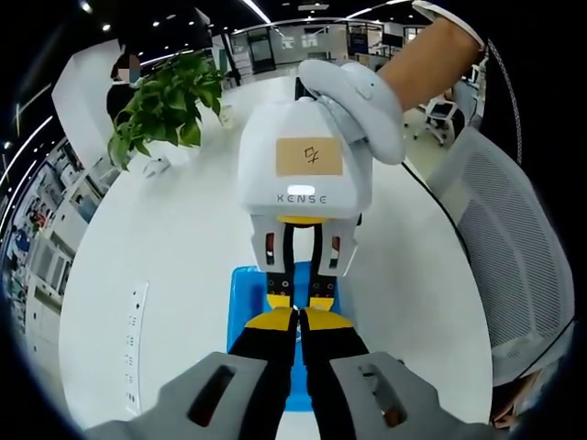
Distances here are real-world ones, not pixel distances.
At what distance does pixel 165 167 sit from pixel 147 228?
27.3 centimetres

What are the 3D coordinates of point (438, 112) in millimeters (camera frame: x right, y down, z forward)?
(1461, -1122, 1364)

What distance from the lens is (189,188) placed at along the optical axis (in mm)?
433

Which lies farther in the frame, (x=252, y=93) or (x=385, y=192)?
(x=252, y=93)

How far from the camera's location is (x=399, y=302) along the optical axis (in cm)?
21.5

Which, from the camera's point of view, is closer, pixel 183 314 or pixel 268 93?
pixel 183 314

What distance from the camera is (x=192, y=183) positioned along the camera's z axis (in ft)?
1.454

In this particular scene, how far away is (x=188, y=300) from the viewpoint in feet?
0.831

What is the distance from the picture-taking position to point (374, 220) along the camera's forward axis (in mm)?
301

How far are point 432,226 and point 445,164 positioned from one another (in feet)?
0.457

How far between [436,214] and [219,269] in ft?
1.272

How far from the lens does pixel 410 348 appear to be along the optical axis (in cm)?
17.2

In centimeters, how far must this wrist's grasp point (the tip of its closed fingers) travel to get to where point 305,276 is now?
12.1

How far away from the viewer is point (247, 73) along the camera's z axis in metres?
4.337

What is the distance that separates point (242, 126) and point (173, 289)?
0.573 meters

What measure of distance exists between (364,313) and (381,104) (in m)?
0.231

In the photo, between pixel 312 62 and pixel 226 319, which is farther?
pixel 226 319

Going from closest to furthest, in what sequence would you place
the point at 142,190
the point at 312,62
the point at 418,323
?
the point at 312,62, the point at 418,323, the point at 142,190

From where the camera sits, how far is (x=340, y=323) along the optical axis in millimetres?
84

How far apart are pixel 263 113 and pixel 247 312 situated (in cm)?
22.4

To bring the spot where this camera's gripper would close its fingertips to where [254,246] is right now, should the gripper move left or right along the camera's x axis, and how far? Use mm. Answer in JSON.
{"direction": "left", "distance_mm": 38}

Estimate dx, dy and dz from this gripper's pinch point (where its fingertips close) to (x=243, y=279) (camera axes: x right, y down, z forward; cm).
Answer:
(-7.0, 1.4, 11.1)

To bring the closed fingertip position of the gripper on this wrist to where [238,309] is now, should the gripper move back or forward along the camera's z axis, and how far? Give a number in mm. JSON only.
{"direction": "forward", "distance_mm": 86}

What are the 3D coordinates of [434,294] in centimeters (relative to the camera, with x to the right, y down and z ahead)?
(19.2, 10.4, 20.8)

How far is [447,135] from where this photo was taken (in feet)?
5.494

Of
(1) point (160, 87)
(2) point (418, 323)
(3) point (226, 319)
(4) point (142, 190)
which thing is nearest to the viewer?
(2) point (418, 323)

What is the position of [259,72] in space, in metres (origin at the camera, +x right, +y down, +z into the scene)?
(-1.126, -4.361, 4.411)
